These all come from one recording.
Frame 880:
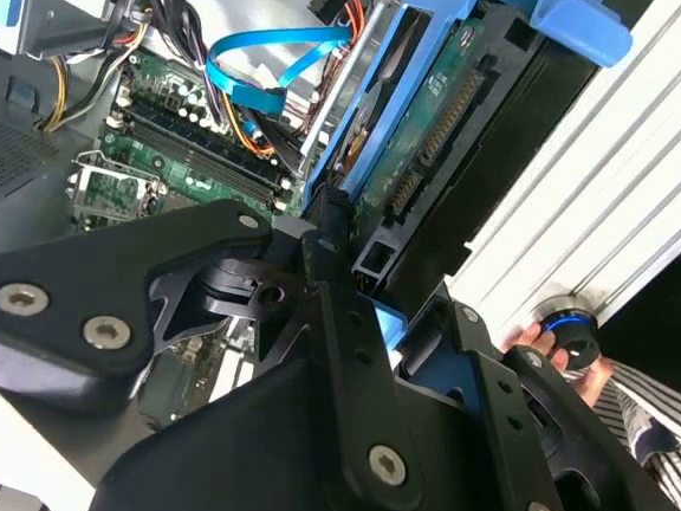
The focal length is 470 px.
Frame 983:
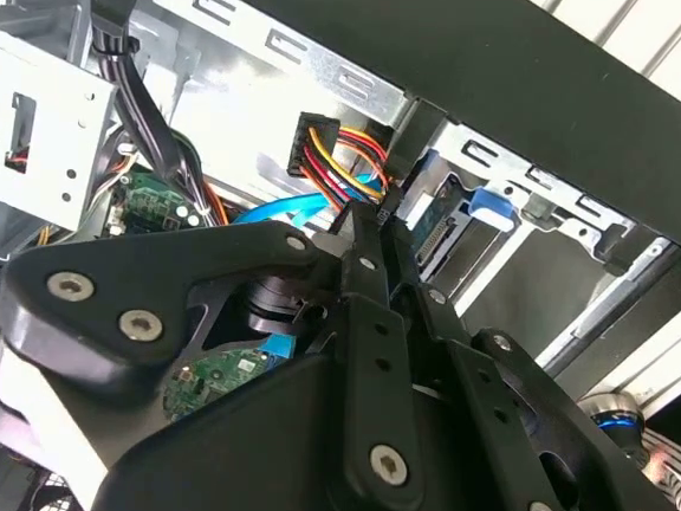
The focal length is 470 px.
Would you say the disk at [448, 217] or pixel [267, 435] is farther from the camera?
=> The disk at [448, 217].
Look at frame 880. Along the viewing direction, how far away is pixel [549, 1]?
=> 3.6 inches.
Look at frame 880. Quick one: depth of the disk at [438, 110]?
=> 4.3 inches.
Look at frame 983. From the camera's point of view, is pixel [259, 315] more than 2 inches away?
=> Yes.
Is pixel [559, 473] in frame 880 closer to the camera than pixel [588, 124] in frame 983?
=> Yes.
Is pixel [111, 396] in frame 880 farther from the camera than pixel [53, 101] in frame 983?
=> No.
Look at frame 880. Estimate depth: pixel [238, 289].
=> 4.4 inches.
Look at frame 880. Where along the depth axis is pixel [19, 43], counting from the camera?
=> 9.1 inches.
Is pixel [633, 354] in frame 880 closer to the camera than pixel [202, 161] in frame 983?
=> No.
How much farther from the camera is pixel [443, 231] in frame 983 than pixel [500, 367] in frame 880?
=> 3.4 inches.
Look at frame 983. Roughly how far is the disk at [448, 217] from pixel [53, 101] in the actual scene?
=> 5.6 inches.
